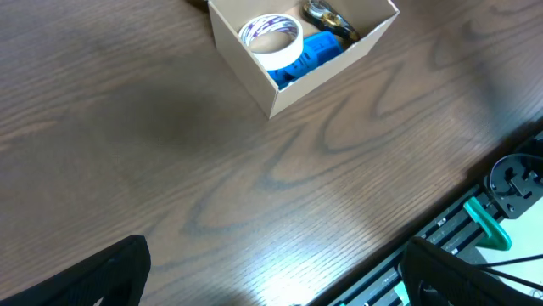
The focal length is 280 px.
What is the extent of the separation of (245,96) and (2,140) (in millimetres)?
320

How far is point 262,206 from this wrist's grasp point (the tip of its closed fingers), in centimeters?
27.7

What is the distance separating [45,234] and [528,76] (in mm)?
752

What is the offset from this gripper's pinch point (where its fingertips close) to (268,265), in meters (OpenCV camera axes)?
(-0.007, 0.111, 0.259)

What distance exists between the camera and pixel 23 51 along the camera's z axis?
0.379m

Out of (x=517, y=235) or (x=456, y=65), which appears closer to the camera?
(x=517, y=235)

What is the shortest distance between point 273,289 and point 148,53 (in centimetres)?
36.8

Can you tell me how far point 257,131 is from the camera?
38.9 cm

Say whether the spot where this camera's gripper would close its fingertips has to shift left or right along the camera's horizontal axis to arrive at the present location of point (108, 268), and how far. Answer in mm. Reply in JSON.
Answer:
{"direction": "left", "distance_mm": 44}

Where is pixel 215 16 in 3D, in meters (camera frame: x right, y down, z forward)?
(-0.069, -0.160, 0.320)

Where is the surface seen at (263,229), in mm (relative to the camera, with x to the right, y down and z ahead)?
(-15, 100, 363)

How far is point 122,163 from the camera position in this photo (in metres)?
0.362

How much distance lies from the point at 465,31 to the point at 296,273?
0.477 meters

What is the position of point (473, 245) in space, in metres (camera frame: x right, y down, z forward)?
(0.269, 0.124, 0.369)

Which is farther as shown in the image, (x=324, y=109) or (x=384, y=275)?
(x=324, y=109)

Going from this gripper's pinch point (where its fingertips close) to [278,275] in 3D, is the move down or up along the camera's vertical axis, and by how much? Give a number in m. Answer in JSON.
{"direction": "down", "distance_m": 0.123}

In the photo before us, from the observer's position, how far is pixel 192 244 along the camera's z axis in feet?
1.150

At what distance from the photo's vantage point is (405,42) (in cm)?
44.4

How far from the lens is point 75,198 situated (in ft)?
1.140

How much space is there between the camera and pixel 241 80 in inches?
15.61

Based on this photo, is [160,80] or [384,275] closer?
[384,275]

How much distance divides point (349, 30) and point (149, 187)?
36.4 cm

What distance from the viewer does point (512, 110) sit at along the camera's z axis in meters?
0.439

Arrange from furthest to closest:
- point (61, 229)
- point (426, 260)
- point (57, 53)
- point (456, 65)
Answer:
point (456, 65) > point (57, 53) > point (61, 229) > point (426, 260)

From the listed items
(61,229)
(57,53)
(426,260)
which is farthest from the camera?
(57,53)

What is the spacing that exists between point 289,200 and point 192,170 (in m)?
0.137

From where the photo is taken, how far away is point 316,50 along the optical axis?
0.395 meters
